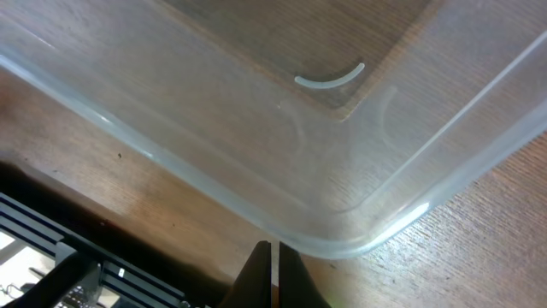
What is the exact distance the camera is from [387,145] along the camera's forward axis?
0.17m

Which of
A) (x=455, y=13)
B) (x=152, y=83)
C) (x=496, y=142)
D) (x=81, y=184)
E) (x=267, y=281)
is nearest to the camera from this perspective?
(x=267, y=281)

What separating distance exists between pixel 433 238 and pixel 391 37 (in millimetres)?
137

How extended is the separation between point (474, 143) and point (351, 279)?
5.32 inches

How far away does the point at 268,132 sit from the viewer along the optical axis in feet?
0.60

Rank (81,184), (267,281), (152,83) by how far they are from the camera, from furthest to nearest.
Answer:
(81,184) → (152,83) → (267,281)

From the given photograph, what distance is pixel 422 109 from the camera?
0.515 ft

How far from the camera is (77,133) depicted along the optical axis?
0.22m

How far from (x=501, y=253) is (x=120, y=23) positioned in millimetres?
291

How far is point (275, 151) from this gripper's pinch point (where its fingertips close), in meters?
0.10

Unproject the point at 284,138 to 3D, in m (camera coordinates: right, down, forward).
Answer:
(0.009, -0.010, 0.184)

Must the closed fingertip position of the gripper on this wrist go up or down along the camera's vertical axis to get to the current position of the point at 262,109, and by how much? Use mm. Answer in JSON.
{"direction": "up", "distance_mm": 63}

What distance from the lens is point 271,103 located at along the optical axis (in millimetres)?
176

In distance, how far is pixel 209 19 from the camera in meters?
0.16

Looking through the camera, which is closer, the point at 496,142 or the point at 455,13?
the point at 455,13

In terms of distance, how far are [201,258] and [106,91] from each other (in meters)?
0.16

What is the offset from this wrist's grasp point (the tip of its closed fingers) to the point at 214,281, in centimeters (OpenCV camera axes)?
(-5.3, 8.6, 16.6)

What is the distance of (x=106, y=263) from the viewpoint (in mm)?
257

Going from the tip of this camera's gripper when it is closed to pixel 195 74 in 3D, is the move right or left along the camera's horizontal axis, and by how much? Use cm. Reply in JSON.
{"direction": "left", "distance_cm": 4.9}

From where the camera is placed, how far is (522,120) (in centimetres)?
14.8

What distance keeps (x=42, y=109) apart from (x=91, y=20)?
0.09 m

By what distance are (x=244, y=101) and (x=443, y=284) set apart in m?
0.20

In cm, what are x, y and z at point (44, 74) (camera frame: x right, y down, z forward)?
(-16.9, -5.8, 20.5)

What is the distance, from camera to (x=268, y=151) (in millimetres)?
191

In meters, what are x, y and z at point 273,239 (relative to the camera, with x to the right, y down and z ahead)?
(0.002, 0.069, 0.223)

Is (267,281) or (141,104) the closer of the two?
(267,281)

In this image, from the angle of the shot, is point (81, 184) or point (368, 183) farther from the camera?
point (81, 184)
